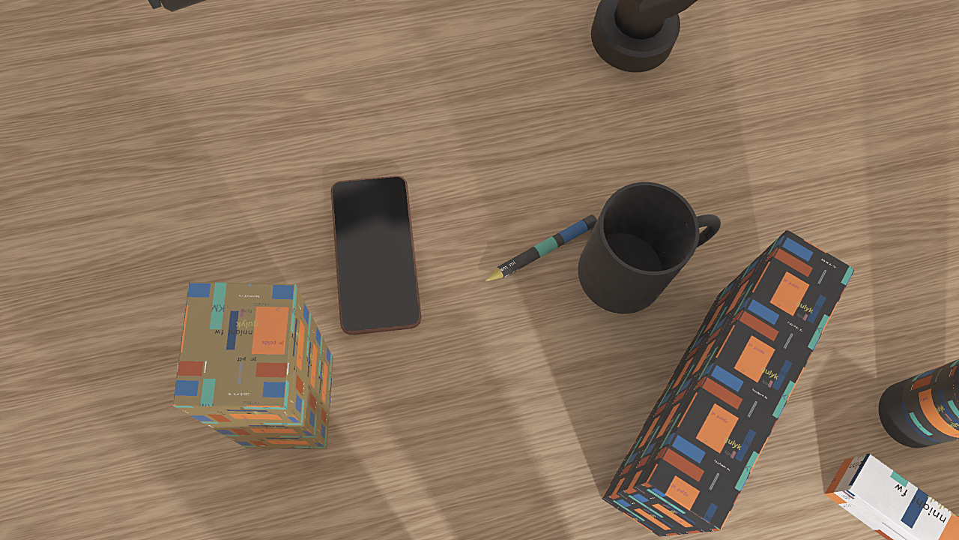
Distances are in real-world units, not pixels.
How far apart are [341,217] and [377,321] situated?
0.352 ft

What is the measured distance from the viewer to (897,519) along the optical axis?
67.1cm

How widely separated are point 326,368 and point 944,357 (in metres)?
0.566

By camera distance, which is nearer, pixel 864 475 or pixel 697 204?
pixel 864 475

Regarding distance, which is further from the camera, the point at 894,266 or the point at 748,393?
the point at 894,266

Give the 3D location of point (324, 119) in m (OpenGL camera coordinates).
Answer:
(-0.154, 0.149, -0.818)

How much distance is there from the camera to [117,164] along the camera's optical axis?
0.792 m

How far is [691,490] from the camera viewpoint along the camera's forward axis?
55.6 cm

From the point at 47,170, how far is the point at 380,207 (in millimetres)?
320

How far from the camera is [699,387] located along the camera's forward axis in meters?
0.581

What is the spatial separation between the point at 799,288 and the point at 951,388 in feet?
0.512

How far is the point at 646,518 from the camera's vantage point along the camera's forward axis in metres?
0.665

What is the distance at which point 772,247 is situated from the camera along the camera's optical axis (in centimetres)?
64.1

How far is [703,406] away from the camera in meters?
0.576

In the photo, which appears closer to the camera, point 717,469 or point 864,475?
point 717,469

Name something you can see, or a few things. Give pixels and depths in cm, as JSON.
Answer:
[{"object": "box", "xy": [729, 391], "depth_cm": 58.0}]

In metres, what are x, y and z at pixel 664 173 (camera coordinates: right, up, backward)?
(0.184, 0.095, -0.817)

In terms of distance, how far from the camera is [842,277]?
2.010 ft
